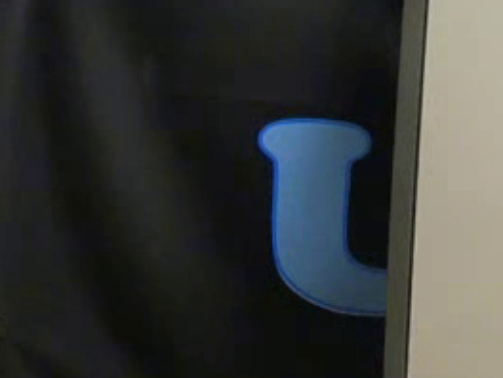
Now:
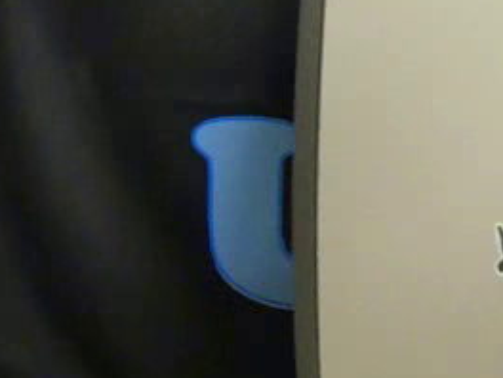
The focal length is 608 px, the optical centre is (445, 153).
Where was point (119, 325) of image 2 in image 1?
[176, 323]
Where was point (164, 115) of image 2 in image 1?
[230, 115]
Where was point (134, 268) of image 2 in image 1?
[195, 267]
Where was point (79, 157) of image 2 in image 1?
[143, 154]
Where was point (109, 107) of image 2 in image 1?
[176, 106]
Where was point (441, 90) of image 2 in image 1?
out of view
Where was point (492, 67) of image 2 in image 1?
out of view
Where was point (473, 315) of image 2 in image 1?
out of view
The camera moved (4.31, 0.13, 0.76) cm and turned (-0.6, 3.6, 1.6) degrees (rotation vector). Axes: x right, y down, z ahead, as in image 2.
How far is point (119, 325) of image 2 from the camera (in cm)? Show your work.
In image 1: (176, 323)
Lens distortion: too large to triangulate
Depth by eye ≈ 80.7 cm
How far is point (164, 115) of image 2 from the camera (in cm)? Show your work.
In image 1: (230, 115)
Lens distortion: too large to triangulate
Depth by eye ≈ 81.1 cm
